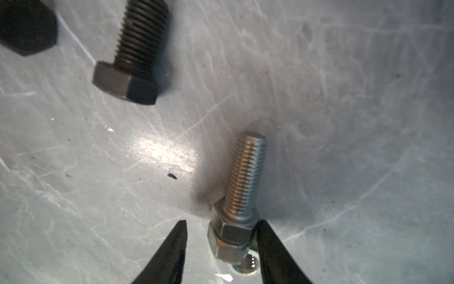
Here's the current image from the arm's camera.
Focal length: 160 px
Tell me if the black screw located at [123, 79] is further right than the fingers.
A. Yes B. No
B
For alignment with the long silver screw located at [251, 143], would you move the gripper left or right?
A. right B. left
A
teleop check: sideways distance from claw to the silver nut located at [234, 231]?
Right 0.007 m.
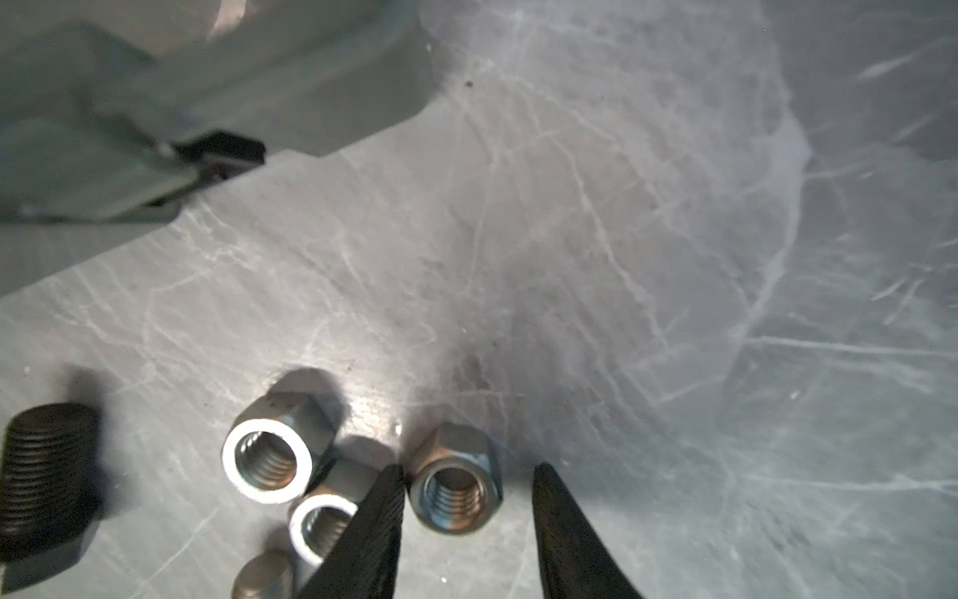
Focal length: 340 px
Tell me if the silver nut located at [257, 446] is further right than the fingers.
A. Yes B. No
B
